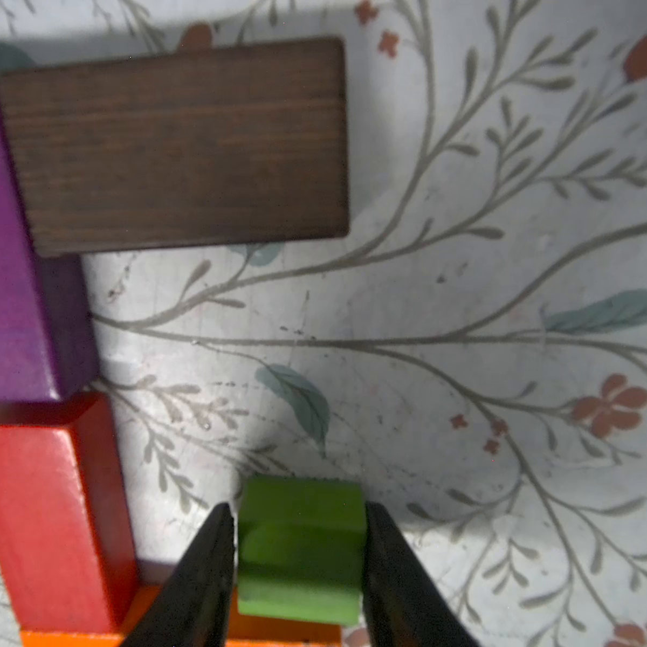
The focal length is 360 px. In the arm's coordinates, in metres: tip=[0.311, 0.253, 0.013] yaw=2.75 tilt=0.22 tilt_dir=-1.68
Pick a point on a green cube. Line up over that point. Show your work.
Green cube: pixel (300, 549)
Going straight down, the gripper lands at: (304, 523)
Gap right in the picture ≈ -0.001 m
Gap up in the picture ≈ 0.004 m
Picture right, in the arm's axes = (cos(yaw), sin(yaw)) = (cos(2.75), sin(2.75)) = (-0.924, 0.382)
Picture up, in the arm's axes = (-sin(yaw), cos(yaw)) = (-0.382, -0.924)
Move = gap right × picture right + gap up × picture up = -0.001 × (-0.924, 0.382) + 0.004 × (-0.382, -0.924) = (-0.001, -0.004) m
New position = tip + move = (0.311, 0.253) + (-0.001, -0.004) = (0.310, 0.249) m
Distance to move = √((-0.001)² + (-0.004)²) = 0.004 m
Lined up before moving (within 0.02 m)? 0.004 < 0.02, so yes
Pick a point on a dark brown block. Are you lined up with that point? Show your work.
Dark brown block: pixel (171, 144)
Going straight down, the gripper lands at: (304, 523)
Gap right in the picture ≈ -0.023 m
Gap up in the picture ≈ 0.084 m
Picture right, in the arm's axes = (cos(yaw), sin(yaw)) = (cos(2.75), sin(2.75)) = (-0.924, 0.382)
Picture up, in the arm's axes = (-sin(yaw), cos(yaw)) = (-0.382, -0.924)
Move = gap right × picture right + gap up × picture up = -0.023 × (-0.924, 0.382) + 0.084 × (-0.382, -0.924) = (-0.011, -0.086) m
New position = tip + move = (0.311, 0.253) + (-0.011, -0.086) = (0.300, 0.167) m
Distance to move = √((-0.011)² + (-0.086)²) = 0.087 m
Lined up (within 0.02 m)? 0.087 ≥ 0.02, so no
